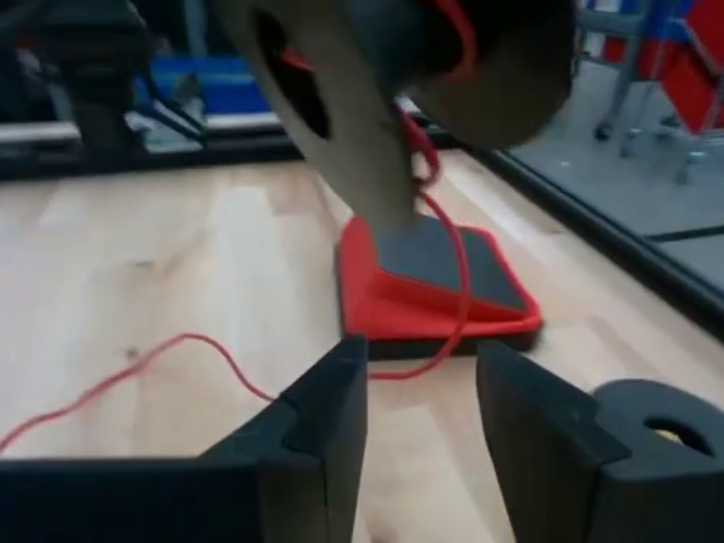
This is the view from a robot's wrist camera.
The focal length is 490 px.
From the camera, how far is the point at <113, 340>? Round it. 27cm
Estimate the camera's range to the point at <694, 109>. Round it. 247cm
nearer the camera? the point at <664, 134> or the point at <475, 311> the point at <475, 311>
Of the point at <542, 429> and the point at <39, 370>, which sits deeper in the scene? the point at <39, 370>
Estimate the camera's range to the point at <604, 29>. Round it. 302cm
